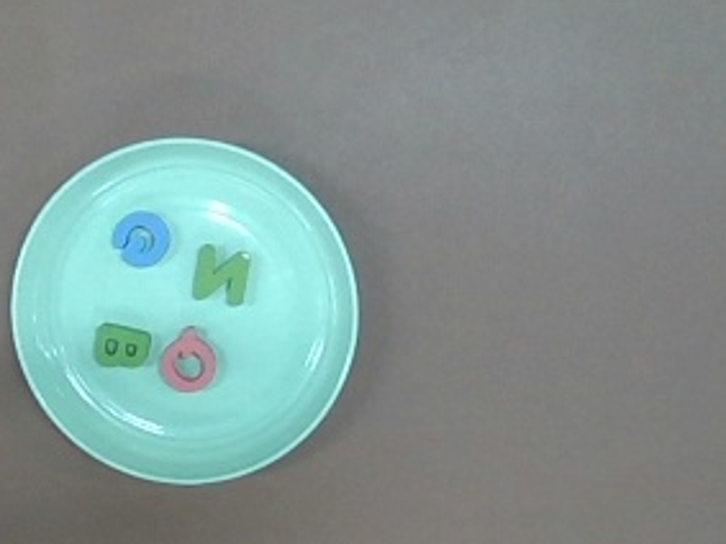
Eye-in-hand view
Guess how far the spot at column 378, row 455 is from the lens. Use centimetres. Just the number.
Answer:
60
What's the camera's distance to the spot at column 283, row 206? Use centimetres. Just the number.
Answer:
58
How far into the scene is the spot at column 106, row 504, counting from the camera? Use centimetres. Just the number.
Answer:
59
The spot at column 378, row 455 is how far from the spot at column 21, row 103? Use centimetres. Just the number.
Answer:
29
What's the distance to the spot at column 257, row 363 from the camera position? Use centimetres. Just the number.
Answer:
59
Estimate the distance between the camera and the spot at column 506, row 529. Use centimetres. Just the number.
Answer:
61
